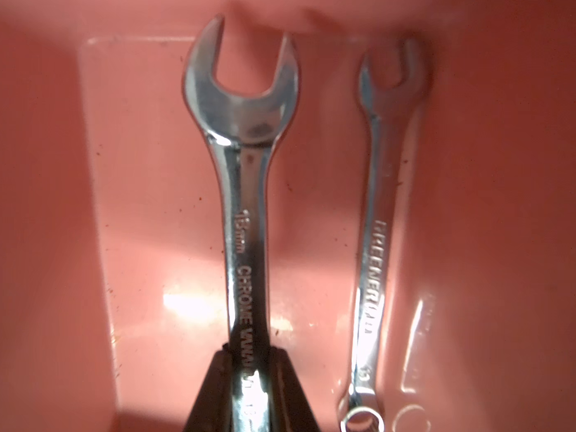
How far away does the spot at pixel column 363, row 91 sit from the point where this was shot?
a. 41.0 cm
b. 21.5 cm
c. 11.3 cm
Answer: c
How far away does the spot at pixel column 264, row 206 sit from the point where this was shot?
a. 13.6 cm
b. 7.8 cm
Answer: b
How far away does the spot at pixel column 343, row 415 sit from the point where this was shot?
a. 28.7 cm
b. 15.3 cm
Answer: b
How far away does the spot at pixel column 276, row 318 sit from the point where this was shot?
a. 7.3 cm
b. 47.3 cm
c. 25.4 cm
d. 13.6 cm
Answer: d
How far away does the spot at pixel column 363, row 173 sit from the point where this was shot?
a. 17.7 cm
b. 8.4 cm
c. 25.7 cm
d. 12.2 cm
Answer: d
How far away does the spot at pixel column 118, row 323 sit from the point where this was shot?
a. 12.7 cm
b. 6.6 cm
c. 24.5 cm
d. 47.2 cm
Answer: a
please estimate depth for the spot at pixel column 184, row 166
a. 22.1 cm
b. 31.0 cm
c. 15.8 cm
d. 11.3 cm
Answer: d
